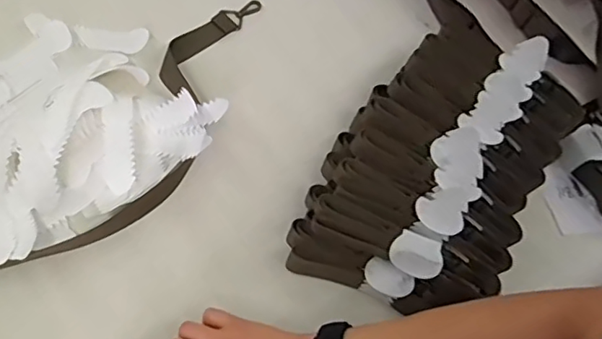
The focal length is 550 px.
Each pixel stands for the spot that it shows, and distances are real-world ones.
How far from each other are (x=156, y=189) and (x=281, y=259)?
0.540 feet

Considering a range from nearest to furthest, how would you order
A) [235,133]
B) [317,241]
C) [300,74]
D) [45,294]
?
[45,294]
[317,241]
[235,133]
[300,74]

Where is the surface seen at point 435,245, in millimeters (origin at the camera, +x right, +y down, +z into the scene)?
(132, 78, 604)

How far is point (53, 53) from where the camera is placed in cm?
71.9

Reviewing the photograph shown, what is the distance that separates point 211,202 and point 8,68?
1.116ft

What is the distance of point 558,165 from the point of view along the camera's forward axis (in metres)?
0.78

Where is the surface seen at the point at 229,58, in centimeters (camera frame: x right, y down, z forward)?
(-10.3, -15.7, 78.5)

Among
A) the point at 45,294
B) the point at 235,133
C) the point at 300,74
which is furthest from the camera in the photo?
the point at 300,74

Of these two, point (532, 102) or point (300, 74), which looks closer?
point (532, 102)

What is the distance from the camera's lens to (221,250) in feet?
2.08

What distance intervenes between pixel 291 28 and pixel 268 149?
23.2cm

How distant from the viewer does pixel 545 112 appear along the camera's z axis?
2.386ft

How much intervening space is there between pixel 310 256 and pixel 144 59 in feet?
1.18

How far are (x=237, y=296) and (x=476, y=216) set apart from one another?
0.872ft

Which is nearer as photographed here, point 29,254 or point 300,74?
point 29,254

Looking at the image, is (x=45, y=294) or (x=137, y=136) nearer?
(x=45, y=294)

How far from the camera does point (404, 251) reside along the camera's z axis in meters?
0.58

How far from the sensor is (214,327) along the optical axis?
0.52 meters

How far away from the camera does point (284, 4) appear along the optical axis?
34.20 inches

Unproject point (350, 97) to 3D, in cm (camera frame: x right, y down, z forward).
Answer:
(6.1, -9.6, 77.8)

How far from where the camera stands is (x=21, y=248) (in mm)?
551

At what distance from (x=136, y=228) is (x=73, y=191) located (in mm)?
92

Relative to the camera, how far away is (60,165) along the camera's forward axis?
63.5 cm
